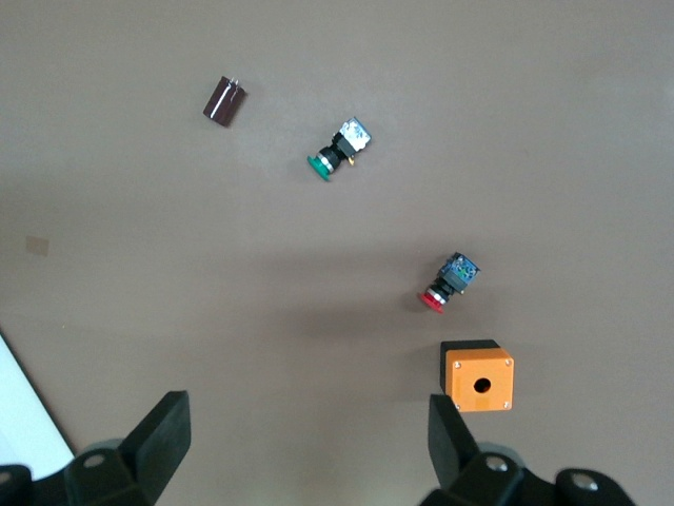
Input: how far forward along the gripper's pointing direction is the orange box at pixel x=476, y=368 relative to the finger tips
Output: 328 millimetres
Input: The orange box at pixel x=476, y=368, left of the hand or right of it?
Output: right
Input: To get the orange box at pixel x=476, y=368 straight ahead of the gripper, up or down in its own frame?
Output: down
